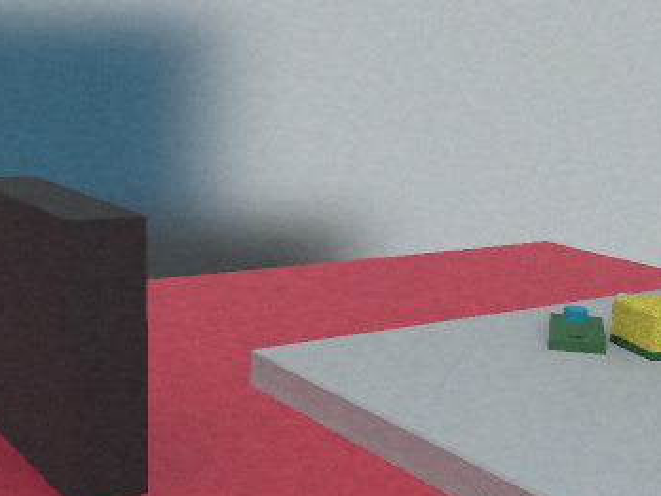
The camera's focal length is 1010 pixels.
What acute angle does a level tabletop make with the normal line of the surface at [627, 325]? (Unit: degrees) 0
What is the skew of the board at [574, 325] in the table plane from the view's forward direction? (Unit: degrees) 12
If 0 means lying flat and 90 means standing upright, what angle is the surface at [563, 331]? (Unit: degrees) 1
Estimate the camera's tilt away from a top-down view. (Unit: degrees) 79
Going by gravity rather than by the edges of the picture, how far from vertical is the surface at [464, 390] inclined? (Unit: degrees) 90
